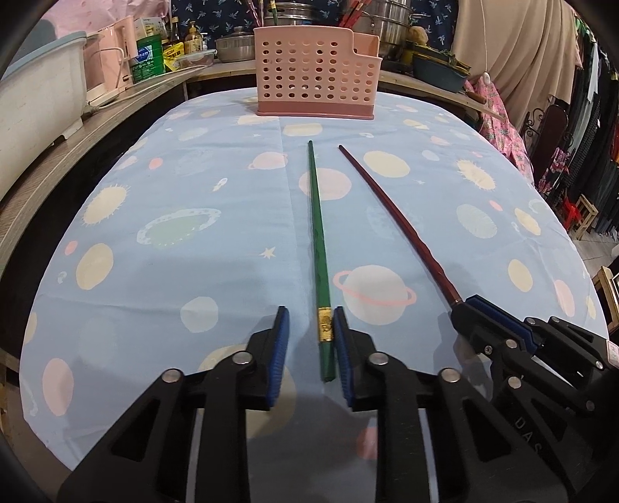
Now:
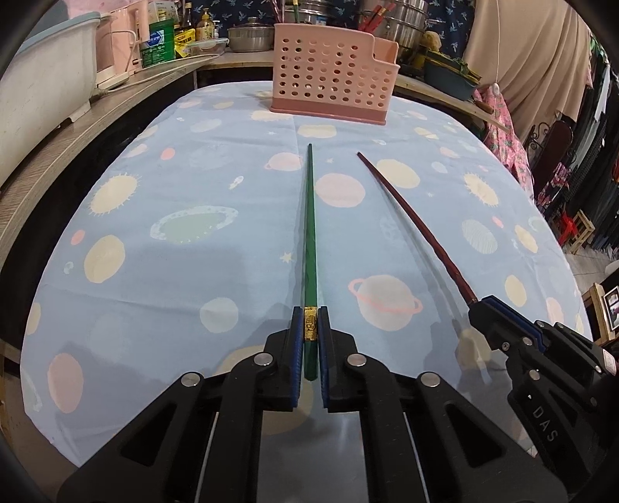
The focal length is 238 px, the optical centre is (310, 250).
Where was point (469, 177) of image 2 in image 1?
[463, 163]
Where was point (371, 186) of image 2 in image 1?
[357, 178]
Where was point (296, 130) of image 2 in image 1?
[281, 131]
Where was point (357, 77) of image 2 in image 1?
[340, 74]
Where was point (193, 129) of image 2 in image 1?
[180, 138]
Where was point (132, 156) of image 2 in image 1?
[122, 168]
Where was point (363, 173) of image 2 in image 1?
[349, 166]
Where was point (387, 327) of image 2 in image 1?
[376, 320]
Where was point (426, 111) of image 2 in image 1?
[416, 104]
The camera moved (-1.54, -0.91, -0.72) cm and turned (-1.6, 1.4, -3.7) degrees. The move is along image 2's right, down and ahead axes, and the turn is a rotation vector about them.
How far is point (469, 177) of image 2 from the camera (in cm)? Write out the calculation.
Same point in image 1: (463, 163)
Lens distortion: too large to triangulate
Depth by eye ≈ 27.2 cm
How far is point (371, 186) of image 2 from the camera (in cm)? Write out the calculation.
Same point in image 1: (357, 178)
Lens distortion: small
With the camera's turn undone = (357, 178) rotated by (1.6, -1.4, 3.7) degrees = (356, 174)
Disparity in x = 356 − 371 = -15 px
Pixels from centre = 356 − 310 = 46 px
Depth = (focal length × move right − pixels from centre × move ahead) ÷ disparity = (238 × (-1.54) − 46 × (-0.72)) ÷ (-15) = (-366.52 − (-33.12)) ÷ (-15) = -333.4 ÷ (-15) = 22.2 cm
